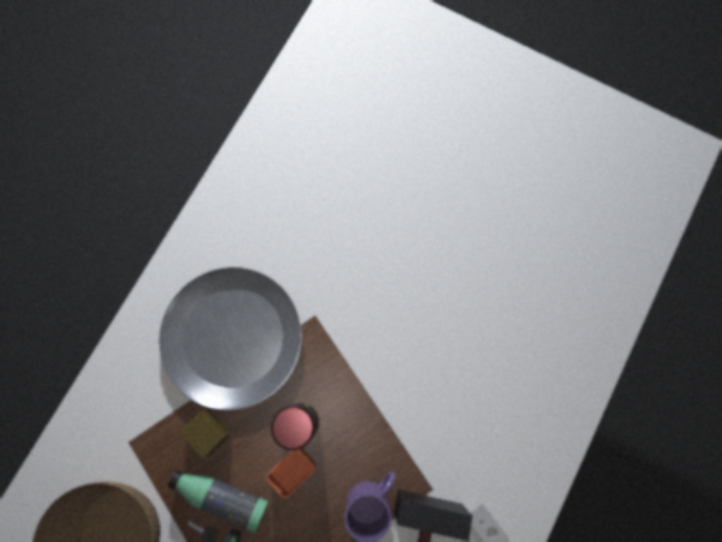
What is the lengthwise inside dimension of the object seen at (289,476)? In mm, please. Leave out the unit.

65

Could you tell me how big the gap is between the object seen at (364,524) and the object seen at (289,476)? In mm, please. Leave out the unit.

70

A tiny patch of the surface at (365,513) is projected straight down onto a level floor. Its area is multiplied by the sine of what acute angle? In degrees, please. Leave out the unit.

90

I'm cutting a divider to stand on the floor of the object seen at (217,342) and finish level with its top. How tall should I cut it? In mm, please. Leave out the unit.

20

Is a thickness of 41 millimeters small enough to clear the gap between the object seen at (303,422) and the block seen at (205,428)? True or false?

True.

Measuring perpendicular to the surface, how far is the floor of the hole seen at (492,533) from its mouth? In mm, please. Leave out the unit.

6

